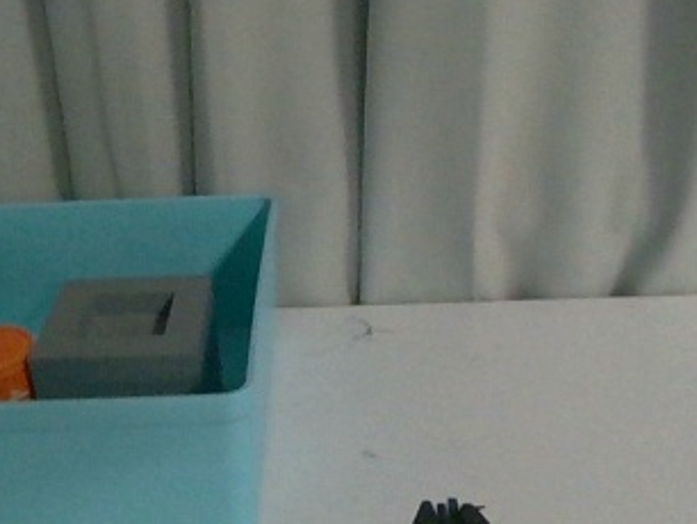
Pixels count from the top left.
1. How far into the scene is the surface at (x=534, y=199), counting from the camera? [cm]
about 65.1 cm
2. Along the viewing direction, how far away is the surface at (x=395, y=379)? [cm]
about 59.4 cm
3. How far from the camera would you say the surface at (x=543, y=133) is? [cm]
about 62.3 cm
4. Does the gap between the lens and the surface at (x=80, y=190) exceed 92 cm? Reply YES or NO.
NO
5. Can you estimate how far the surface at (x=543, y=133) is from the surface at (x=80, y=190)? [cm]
about 31.8 cm
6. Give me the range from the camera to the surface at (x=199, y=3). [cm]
about 55.9 cm
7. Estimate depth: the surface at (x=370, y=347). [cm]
about 62.9 cm
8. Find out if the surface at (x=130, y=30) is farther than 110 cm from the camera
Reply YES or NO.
NO
